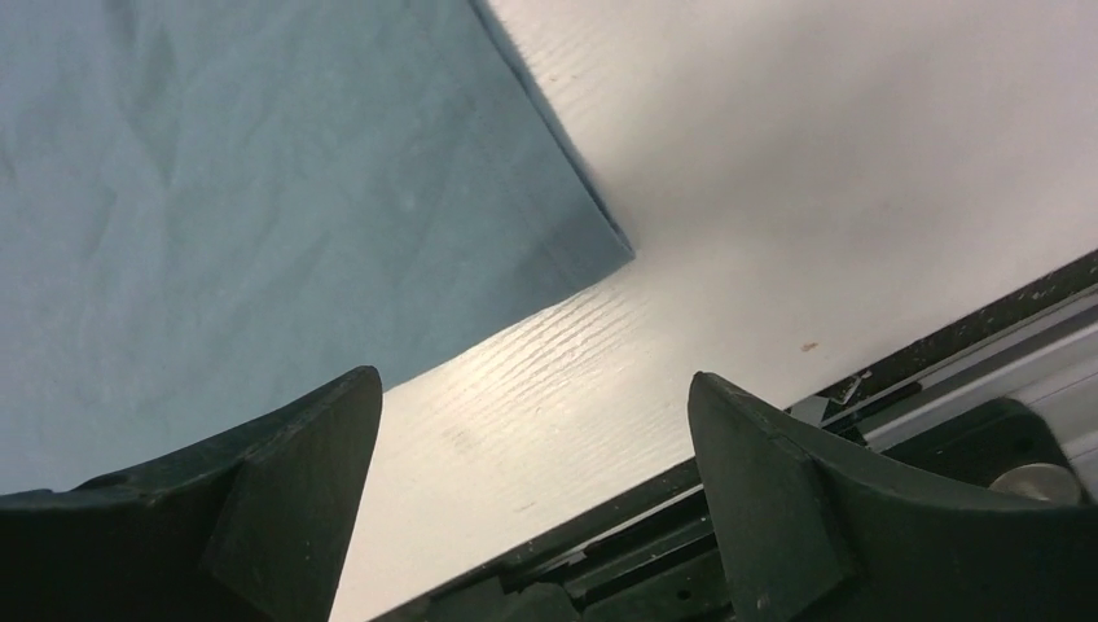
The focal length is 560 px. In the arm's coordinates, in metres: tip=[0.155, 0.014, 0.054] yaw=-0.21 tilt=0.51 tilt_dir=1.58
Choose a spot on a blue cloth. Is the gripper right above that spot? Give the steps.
Blue cloth: pixel (299, 206)
Where the gripper would land: (555, 304)
Error right in the image ≈ -0.094 m
Error up in the image ≈ 0.032 m
Image right, in the arm's axes = (cos(yaw), sin(yaw)) = (cos(-0.21), sin(-0.21)) = (0.978, -0.208)
Image up, in the arm's axes = (-sin(yaw), cos(yaw)) = (0.208, 0.978)
Move = error right × image right + error up × image up = -0.094 × (0.978, -0.208) + 0.032 × (0.208, 0.978) = (-0.085, 0.051) m
Target = tip + move = (0.155, 0.014) + (-0.085, 0.051) = (0.070, 0.065) m
Distance to move = √((-0.085)² + 0.051²) = 0.099 m
Lined up (within 0.02 m)? 0.099 ≥ 0.02, so no
